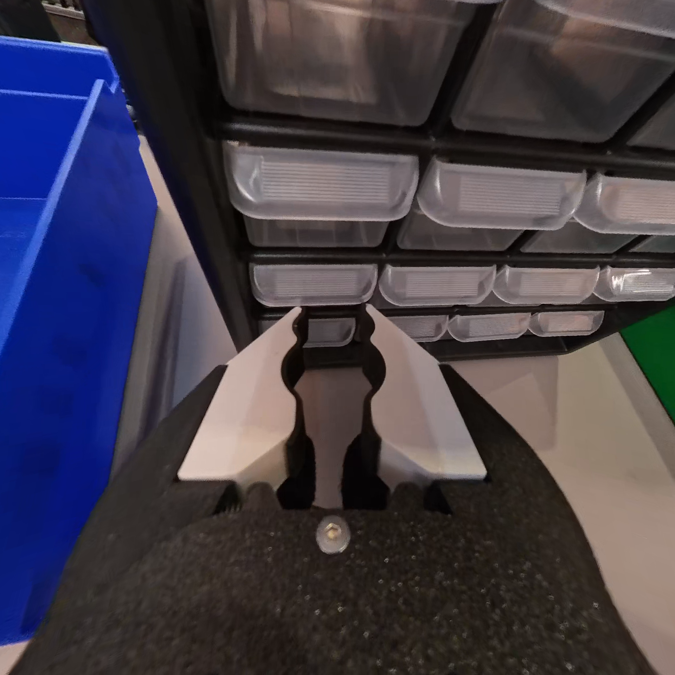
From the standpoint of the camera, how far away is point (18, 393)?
10.0 centimetres

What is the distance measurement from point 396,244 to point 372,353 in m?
0.048

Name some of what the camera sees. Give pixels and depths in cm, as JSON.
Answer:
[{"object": "blue bin", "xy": [55, 255], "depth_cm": 11.9}, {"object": "black cabinet", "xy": [204, 182], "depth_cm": 7.2}, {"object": "pale tabletop", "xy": [511, 402], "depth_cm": 22.3}]

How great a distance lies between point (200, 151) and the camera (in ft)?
0.215

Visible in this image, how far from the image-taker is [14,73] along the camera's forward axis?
0.580 ft

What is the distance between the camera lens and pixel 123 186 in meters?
0.188

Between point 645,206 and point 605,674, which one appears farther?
point 645,206

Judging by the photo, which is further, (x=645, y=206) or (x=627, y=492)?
(x=627, y=492)

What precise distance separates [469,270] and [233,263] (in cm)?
10.4

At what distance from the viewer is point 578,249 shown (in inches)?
5.24

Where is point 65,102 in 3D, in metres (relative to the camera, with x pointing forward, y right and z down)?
(0.191, -0.183, -0.159)

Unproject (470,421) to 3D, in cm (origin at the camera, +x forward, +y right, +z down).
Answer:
(7.6, 3.6, 2.3)

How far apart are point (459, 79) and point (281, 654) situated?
114 millimetres

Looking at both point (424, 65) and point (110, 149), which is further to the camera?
point (110, 149)

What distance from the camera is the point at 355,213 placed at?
0.084 meters

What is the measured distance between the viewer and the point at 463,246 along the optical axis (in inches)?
4.85

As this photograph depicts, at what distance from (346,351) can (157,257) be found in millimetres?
178

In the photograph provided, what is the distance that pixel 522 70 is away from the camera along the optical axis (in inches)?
2.63
